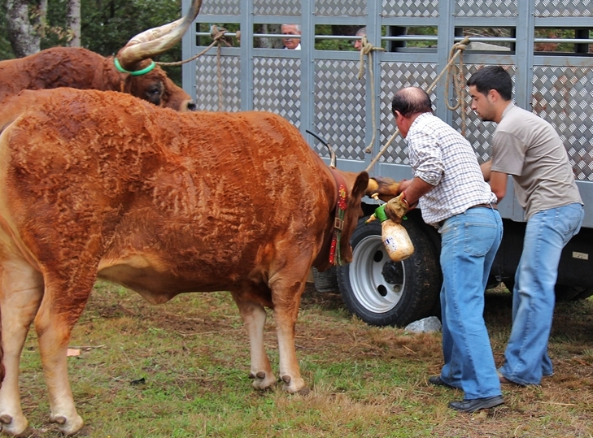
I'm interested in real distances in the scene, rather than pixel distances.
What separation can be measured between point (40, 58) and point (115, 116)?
6.48 ft

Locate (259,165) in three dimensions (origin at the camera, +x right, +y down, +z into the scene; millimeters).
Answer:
(-228, -327, 5285)

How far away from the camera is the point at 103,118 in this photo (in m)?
4.67

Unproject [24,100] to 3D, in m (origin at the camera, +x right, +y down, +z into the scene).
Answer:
(-1.45, -0.64, 4.63)

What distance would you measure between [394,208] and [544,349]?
4.58 feet

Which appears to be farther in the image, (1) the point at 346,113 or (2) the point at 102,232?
(1) the point at 346,113

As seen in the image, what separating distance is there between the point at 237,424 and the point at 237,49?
4.11m

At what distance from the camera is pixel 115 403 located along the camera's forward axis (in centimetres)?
535

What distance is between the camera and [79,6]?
11027mm

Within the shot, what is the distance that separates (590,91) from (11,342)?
4.02 metres

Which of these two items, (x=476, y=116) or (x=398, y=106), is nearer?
(x=398, y=106)

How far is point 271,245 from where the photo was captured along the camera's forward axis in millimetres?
5394

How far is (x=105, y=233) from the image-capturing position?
4.65m

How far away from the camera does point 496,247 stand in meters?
5.33

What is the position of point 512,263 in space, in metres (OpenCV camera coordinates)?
(1.65, 0.34, 6.65)

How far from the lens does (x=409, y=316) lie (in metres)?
7.05

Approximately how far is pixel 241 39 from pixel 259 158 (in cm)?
291

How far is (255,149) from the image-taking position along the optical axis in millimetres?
5320

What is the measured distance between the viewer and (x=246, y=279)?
5.48 m

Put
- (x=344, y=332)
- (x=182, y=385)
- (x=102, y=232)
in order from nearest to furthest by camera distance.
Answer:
1. (x=102, y=232)
2. (x=182, y=385)
3. (x=344, y=332)

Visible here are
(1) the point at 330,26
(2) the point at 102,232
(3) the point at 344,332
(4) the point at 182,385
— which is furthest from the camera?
(1) the point at 330,26

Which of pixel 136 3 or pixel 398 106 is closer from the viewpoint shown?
pixel 398 106

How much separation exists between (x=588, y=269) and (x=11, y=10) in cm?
758
